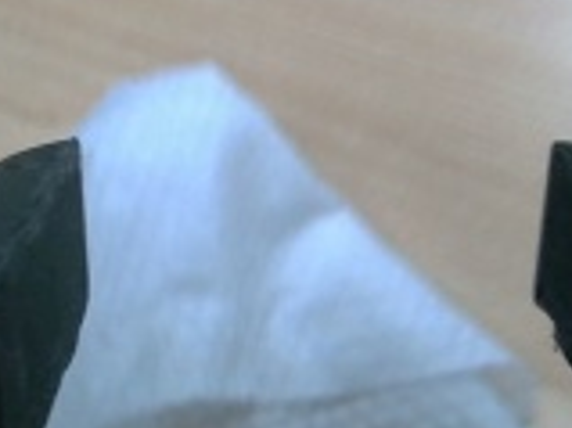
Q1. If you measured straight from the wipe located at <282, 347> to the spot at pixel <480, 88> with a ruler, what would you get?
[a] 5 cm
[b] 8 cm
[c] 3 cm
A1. b

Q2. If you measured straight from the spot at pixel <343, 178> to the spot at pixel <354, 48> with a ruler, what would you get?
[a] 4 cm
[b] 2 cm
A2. a

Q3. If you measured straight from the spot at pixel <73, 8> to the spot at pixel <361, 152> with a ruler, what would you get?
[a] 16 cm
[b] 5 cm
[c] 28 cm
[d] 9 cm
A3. d

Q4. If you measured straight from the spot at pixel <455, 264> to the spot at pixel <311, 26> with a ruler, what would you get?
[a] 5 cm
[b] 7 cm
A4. b

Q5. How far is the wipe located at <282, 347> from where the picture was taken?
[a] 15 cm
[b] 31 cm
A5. a

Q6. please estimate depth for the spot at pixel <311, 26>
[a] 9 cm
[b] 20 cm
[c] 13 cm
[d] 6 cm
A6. b

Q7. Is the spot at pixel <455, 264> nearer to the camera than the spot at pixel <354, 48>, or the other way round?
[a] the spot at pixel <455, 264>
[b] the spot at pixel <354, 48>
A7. a

